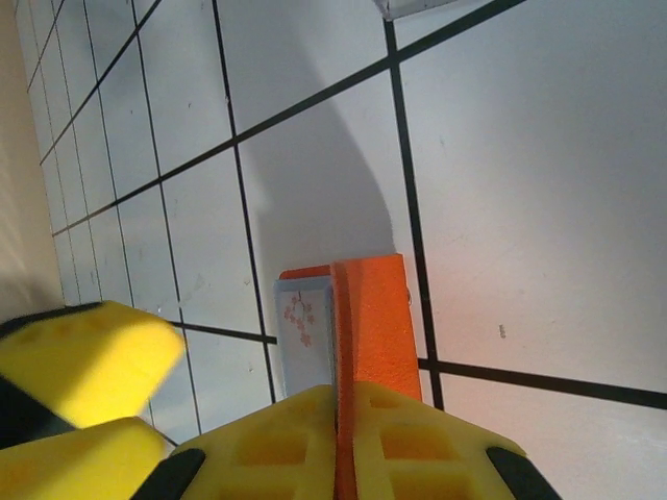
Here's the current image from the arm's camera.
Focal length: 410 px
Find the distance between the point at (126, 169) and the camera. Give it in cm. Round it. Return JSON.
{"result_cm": 32}
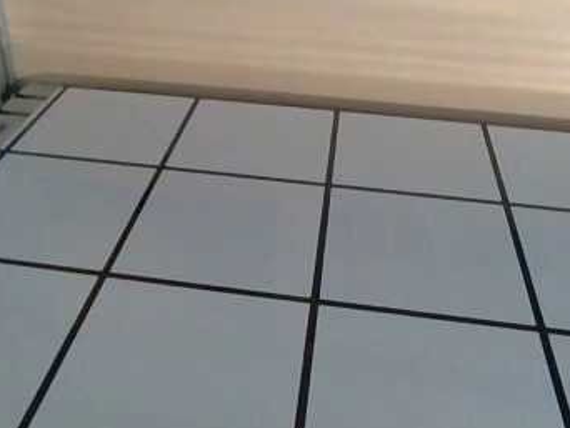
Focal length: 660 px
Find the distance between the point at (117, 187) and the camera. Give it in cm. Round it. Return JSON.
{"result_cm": 37}
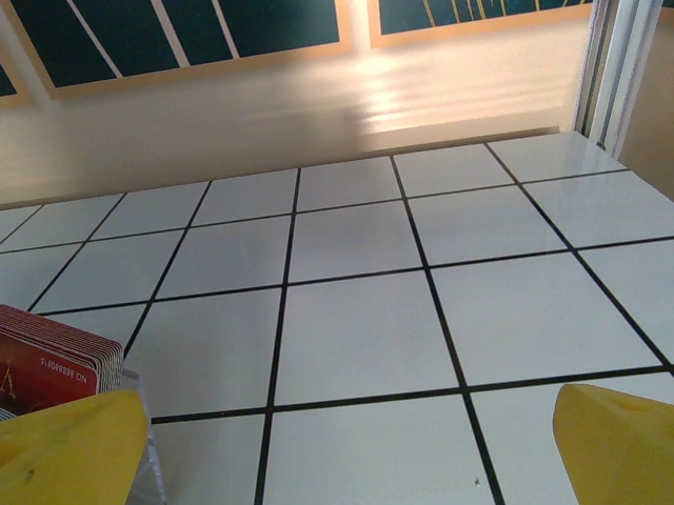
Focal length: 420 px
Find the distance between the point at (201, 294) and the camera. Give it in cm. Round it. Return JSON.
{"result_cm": 30}
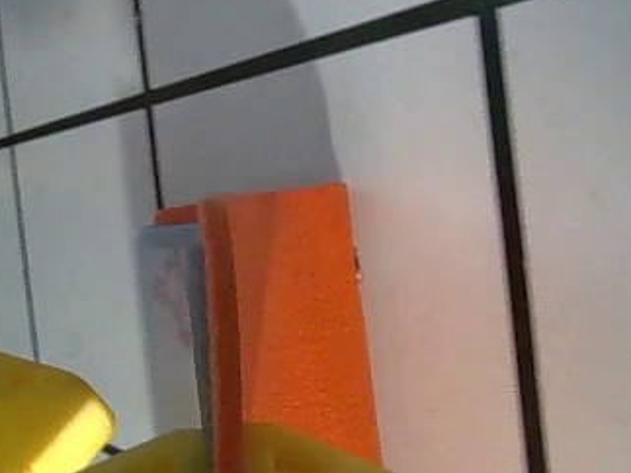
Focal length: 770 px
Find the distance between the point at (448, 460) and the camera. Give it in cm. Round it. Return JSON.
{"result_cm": 13}
